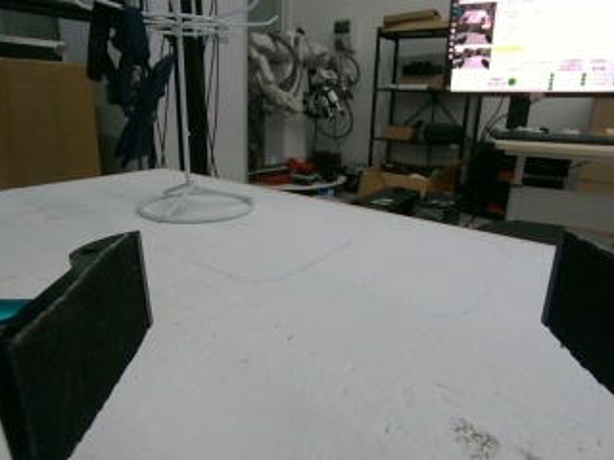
From the camera, how far is the spot at (367,215)?
[A] 23.8 centimeters
[B] 49.1 centimeters
[B] 49.1 centimeters
Distance of the spot at (597,230) from the lens?
[A] 322.9 centimeters
[B] 167.6 centimeters
[C] 87.0 centimeters
[B] 167.6 centimeters
Which is the far one, the spot at (267,250) or the spot at (536,313)?
[A] the spot at (267,250)
[B] the spot at (536,313)
[A] the spot at (267,250)
distance from camera to the spot at (242,215)?
[A] 8.5 centimeters
[B] 26.8 centimeters
[C] 47.6 centimeters
[D] 15.1 centimeters
[C] 47.6 centimeters
